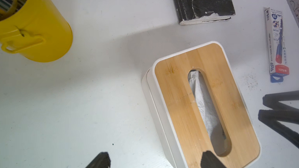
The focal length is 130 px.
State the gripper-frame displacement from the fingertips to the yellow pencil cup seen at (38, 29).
left 5.9 inches; up 2.8 inches; forward 4.5 inches
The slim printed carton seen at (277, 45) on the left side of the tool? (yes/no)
no
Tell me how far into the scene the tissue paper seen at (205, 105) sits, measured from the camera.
8.5 inches
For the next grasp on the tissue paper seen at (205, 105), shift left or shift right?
right
